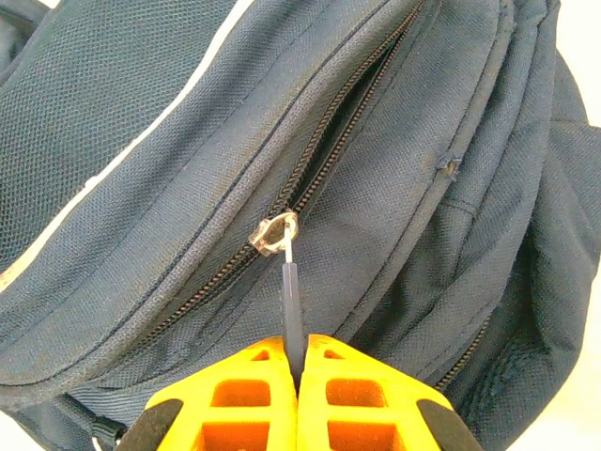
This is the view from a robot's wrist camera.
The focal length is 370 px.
**Question:** Depth reading at point (x=381, y=221) (cm)? A rough figure will do. Digits only.
**Answer:** 12

**Question:** Report the depth value at point (x=392, y=43). Use cm. A rough figure will do. Digits only.
**Answer:** 12

**Question:** Which is at a greater distance from the camera, point (x=293, y=281) or point (x=234, y=421)?
**Answer:** point (x=293, y=281)

